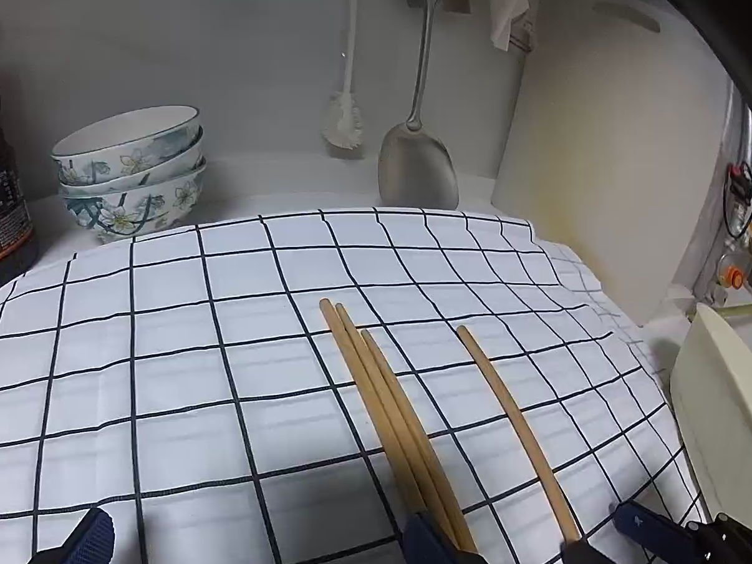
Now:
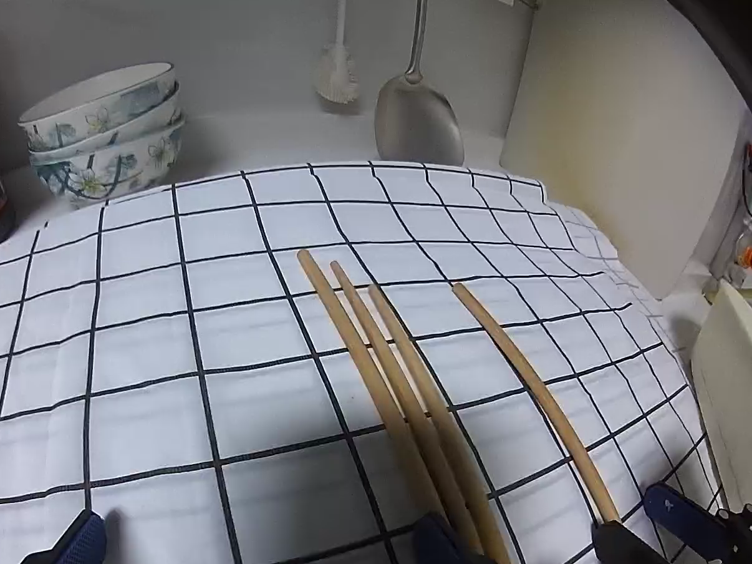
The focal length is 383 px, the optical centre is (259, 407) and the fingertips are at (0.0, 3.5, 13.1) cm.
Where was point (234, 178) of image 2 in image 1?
[253, 222]
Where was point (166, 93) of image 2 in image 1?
[192, 138]
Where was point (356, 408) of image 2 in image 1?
[369, 432]
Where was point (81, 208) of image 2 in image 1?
[109, 242]
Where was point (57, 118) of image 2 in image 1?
[93, 155]
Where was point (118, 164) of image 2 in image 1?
[147, 203]
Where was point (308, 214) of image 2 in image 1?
[321, 258]
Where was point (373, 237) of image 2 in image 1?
[378, 280]
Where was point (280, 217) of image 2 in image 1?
[296, 261]
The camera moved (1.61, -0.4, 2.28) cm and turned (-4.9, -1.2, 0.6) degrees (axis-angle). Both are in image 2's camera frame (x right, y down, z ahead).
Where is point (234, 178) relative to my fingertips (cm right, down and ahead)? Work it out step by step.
Match in image 1: (253, 222)
Lens distortion: too large to triangulate
Depth ≈ 21.8 cm
Right of the camera ≈ -1.6 cm
Down from the camera ≈ -14.9 cm
From the fingertips = (right, down, depth) - fingertips = (-1.6, -14.9, 21.8) - (0.0, 3.5, 13.1) = (-1.6, -18.4, 8.7) cm
Would closing now pinch that exact spot? no
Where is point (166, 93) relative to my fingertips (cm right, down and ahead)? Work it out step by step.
Match in image 1: (192, 138)
Lens distortion: too large to triangulate
Depth ≈ 18.1 cm
Right of the camera ≈ -6.1 cm
Down from the camera ≈ -20.4 cm
From the fingertips = (right, down, depth) - fingertips = (-6.1, -20.4, 18.1) - (0.0, 3.5, 13.1) = (-6.1, -23.9, 5.0) cm
Would closing now pinch that exact spot? no
